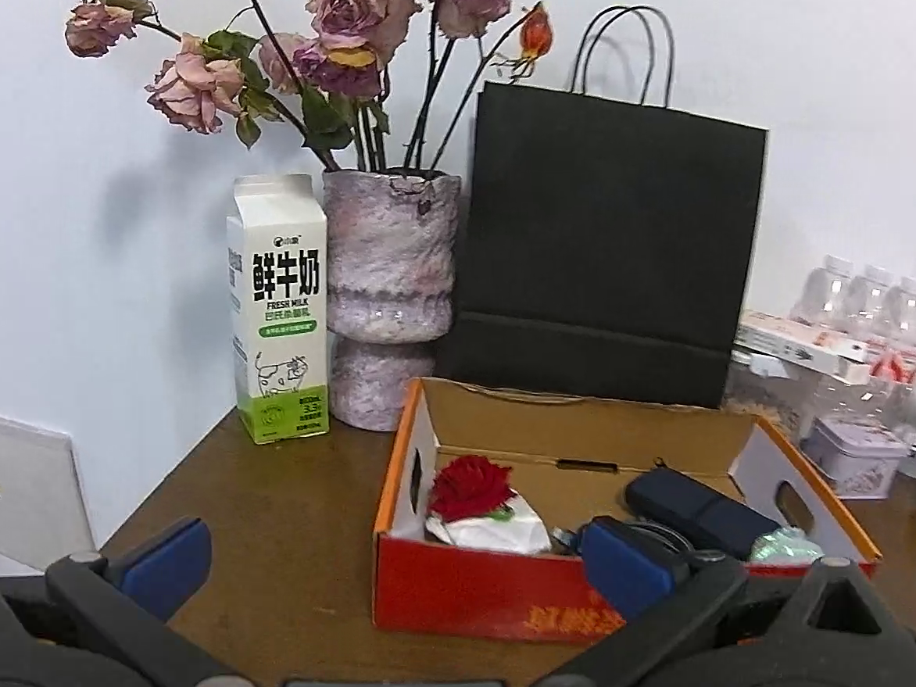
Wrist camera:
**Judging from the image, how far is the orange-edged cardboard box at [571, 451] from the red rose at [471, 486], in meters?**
0.160 meters

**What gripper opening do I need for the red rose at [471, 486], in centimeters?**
5.3 centimeters

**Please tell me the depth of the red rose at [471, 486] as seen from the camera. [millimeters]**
385 millimeters

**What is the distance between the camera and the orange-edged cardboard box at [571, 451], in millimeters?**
505 millimeters

